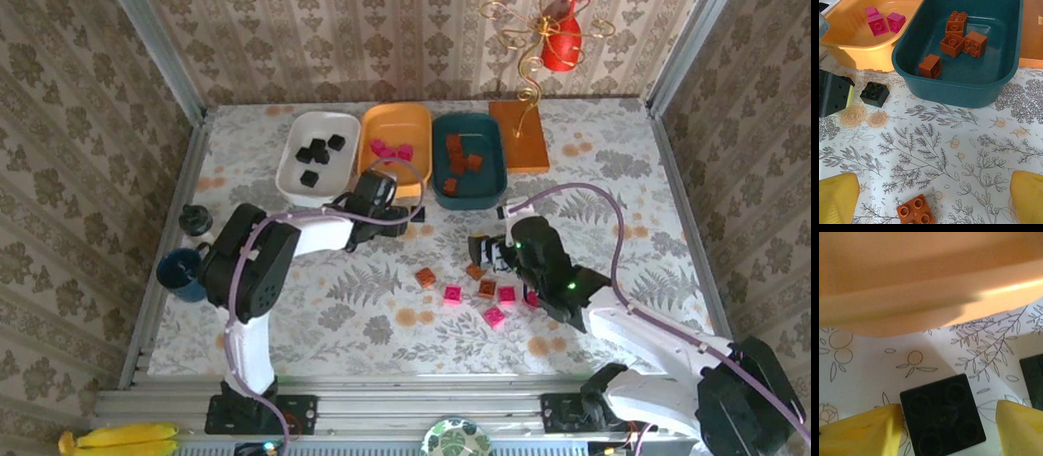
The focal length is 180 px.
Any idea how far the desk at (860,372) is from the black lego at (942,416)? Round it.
~5 cm

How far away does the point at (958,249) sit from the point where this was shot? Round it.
I'd say 11 cm.

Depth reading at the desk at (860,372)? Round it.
Roughly 10 cm.

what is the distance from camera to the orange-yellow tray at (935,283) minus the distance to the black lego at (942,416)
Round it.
Roughly -4 cm.

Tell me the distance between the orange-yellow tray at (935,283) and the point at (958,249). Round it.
~9 cm

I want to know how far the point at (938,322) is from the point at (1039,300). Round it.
Straight line: 7 cm.

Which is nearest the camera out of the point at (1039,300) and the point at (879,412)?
The point at (879,412), by the look of it.

